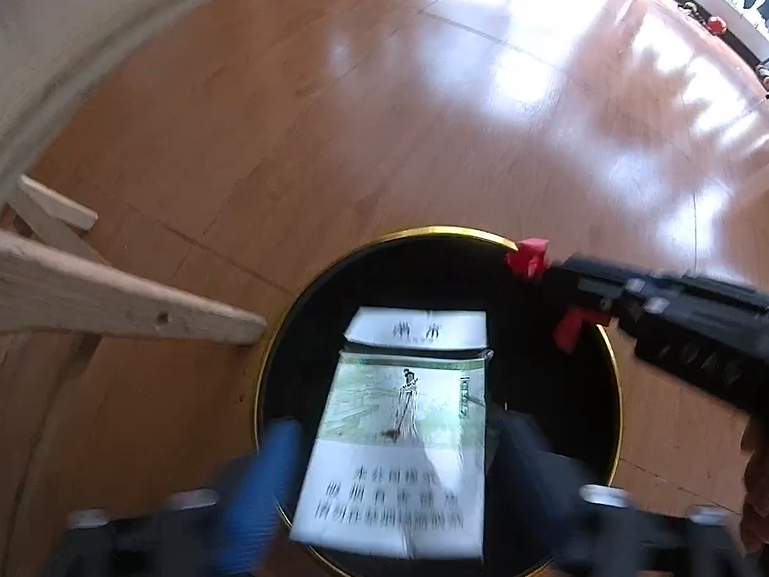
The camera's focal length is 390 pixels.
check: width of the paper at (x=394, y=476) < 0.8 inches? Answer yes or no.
No
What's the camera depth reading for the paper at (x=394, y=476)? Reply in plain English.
Roughly 3.9 inches.
